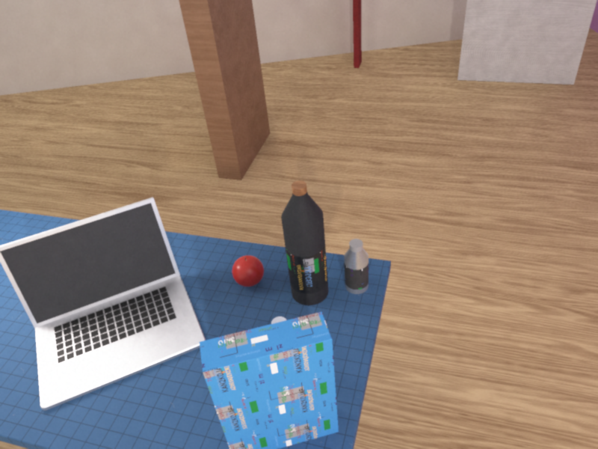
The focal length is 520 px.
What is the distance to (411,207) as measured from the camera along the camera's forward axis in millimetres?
2404

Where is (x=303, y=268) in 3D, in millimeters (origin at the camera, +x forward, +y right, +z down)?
(1114, 10, 94)

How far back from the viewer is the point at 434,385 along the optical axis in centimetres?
169.4

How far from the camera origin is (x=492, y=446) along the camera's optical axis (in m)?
1.527

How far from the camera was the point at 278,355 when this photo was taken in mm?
769

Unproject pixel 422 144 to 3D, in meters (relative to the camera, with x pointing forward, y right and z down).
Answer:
(2.810, 0.674, -0.438)

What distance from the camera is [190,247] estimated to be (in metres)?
1.383

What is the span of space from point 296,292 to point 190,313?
0.249 metres

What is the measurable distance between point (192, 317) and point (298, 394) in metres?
0.417

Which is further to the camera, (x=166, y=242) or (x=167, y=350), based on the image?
(x=166, y=242)

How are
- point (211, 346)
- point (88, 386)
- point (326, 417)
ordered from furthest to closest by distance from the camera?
point (88, 386) → point (326, 417) → point (211, 346)

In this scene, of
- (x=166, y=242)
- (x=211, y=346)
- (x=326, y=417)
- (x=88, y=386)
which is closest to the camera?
(x=211, y=346)

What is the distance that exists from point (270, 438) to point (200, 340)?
300mm

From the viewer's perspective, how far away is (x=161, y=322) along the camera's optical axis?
1174mm

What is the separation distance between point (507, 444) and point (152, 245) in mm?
1176

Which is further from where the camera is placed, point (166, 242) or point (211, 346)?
point (166, 242)

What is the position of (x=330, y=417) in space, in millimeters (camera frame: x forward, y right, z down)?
(913, 55, 341)

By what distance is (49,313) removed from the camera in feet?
3.923

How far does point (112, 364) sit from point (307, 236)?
19.58 inches

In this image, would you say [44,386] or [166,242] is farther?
[166,242]

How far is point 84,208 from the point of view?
261.9cm

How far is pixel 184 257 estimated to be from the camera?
1.353 m

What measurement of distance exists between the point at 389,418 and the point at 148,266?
0.902 meters
